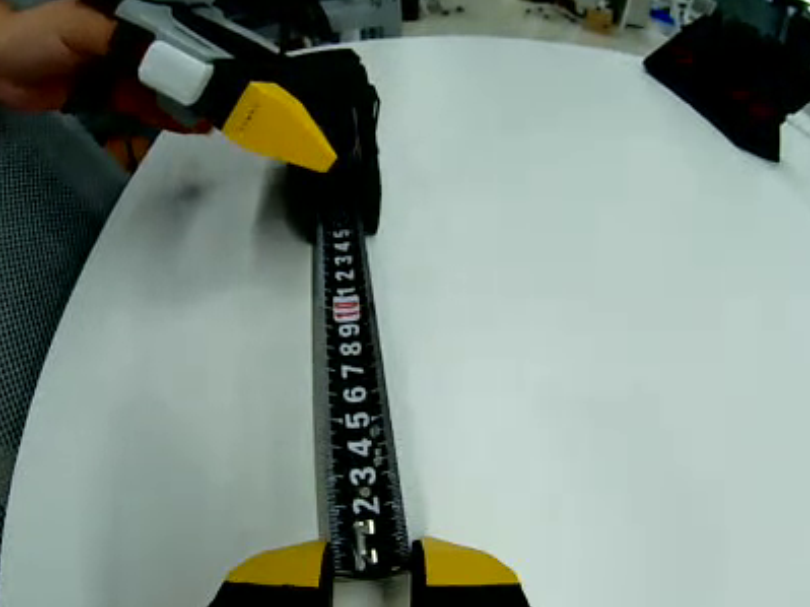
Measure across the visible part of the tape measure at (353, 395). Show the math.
True size ≈ 2.2 cm
Opposite edges: (316, 401), (384, 391)
Apparent size = √((384 − 316)² + (401 − 391)²) = 69 px
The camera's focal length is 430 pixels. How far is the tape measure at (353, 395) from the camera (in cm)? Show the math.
Depth = focal length × true size / apparent size = 430 × 2.2 / 69 = 13.7 cm
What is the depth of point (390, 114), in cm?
29.5
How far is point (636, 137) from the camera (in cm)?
27.1
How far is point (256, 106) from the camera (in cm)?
16.0
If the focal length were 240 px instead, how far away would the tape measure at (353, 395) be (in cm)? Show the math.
Depth = focal length × true size / apparent size = 240 × 2.2 / 69 = 7.7 cm
